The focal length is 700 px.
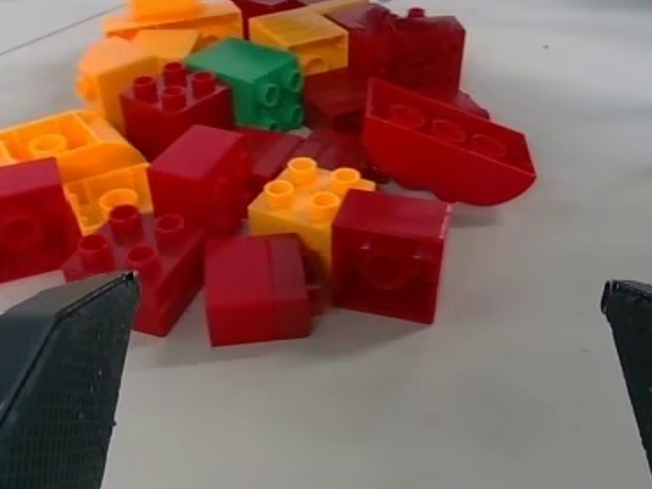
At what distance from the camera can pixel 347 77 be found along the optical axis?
30.1 centimetres

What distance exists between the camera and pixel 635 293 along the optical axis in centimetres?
9.5

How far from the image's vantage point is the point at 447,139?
0.241m

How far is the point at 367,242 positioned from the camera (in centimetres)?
19.6

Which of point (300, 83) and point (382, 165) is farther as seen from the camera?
point (300, 83)

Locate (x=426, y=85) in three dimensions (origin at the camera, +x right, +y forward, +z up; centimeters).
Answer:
(4.3, 29.9, 6.9)

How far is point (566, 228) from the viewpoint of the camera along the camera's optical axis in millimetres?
242

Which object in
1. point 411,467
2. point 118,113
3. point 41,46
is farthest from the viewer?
point 41,46

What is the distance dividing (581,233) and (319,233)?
0.096m

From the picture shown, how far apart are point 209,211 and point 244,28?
0.144 metres

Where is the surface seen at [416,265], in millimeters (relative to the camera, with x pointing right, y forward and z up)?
(26, 197, -6)

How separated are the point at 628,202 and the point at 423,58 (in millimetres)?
103

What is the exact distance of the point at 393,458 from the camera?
0.169 m

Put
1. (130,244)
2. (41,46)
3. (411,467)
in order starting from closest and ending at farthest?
(411,467) < (130,244) < (41,46)

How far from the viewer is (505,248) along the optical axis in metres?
0.234

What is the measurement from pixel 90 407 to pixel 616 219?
0.211 meters

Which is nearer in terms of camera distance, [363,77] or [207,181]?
[207,181]

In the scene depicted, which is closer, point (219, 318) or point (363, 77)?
point (219, 318)

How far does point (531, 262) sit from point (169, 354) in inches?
4.72

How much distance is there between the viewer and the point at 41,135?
25.4 cm

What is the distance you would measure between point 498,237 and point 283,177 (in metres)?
0.077

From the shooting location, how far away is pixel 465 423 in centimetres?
17.7

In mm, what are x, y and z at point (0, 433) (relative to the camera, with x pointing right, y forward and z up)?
(-29, 61, -17)
